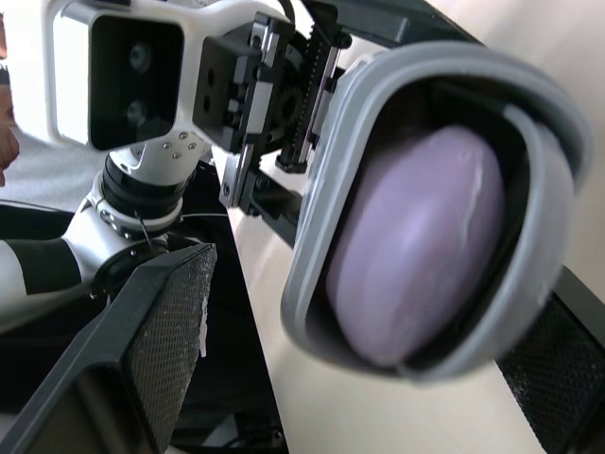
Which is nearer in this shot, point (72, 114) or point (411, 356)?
point (411, 356)

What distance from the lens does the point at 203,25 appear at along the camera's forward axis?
0.120 m

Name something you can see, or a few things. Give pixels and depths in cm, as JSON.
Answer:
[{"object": "soap", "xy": [417, 246], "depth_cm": 5.4}]

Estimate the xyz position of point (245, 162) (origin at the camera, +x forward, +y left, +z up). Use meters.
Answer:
(0.143, 0.023, 0.026)

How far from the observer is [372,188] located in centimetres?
5.9

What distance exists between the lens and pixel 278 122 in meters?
0.144

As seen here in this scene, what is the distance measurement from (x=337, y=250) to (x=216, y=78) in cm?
8.9

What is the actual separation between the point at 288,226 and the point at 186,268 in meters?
0.060

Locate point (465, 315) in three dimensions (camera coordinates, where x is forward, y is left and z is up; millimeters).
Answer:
(61, -26, -14)

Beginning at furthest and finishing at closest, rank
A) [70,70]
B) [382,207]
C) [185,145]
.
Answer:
[185,145]
[70,70]
[382,207]

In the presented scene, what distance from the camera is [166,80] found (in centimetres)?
11.8

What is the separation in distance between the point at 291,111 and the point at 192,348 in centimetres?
9.9

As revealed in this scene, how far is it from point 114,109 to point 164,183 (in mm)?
130

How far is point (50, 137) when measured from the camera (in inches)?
4.10

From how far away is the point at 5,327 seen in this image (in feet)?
0.907

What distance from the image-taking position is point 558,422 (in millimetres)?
63

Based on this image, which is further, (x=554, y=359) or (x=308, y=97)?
(x=308, y=97)

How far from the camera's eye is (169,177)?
0.753ft
